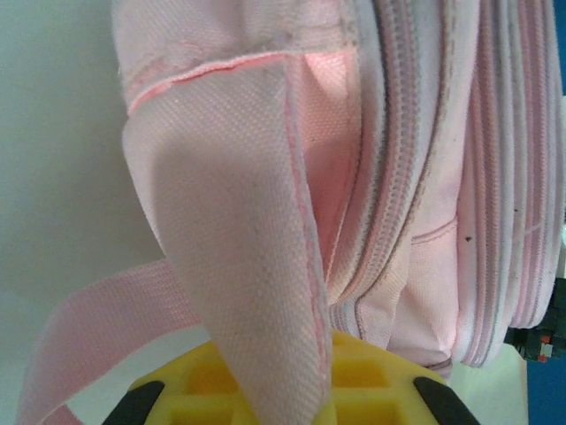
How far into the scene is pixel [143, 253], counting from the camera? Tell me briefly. Around 17.5 cm.
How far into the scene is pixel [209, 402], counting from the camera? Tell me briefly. Around 5.9 cm.
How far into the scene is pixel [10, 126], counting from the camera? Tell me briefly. Around 13.5 cm.
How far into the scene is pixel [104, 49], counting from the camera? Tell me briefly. Around 16.6 cm.
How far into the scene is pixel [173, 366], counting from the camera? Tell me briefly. Around 6.9 cm.
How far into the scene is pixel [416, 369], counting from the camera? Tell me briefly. Around 6.7 cm.
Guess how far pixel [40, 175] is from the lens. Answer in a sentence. Pixel [40, 175] sits about 14.2 cm away.
